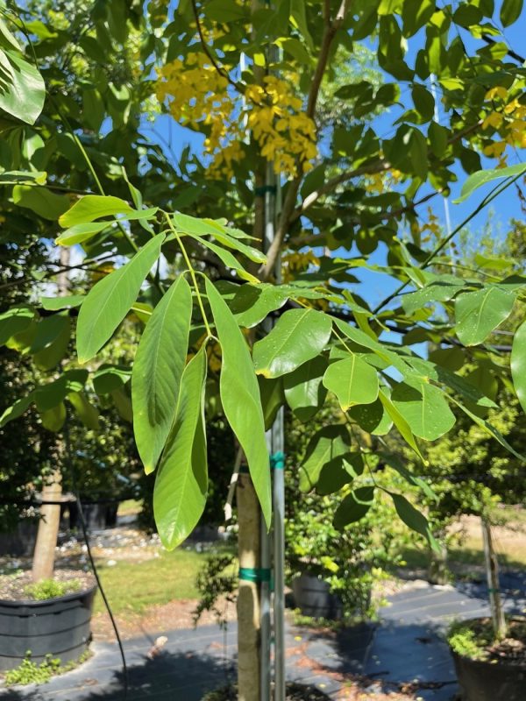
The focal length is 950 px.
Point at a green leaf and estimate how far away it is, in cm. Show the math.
Position in the image: (243, 398)
Opposite edges: (208, 280), (269, 522)
Size in pixels = √((269 − 208)² + (522 − 280)²) = 250 px
Real size ≈ 15.9 cm
Distance = focal length × real size / size in pixels = 950 × 15.9 / 250 = 60.4 cm
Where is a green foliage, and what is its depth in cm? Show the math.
Position in the image: (183, 461)
Opposite edges: (171, 548), (202, 347)
Size in pixels = √((202 − 171)² + (548 − 347)²) = 203 px
Real size ≈ 13.1 cm
Distance = focal length × real size / size in pixels = 950 × 13.1 / 203 = 61.3 cm
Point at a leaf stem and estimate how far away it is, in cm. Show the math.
Position in the image: (191, 274)
Opposite edges: (167, 212), (212, 336)
Size in pixels = √((212 − 167)² + (336 − 212)²) = 132 px
Real size ≈ 9.0 cm
Distance = focal length × real size / size in pixels = 950 × 9.0 / 132 = 64.8 cm
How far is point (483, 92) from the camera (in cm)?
88.7
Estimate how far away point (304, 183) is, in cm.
92.8
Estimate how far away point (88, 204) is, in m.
0.661
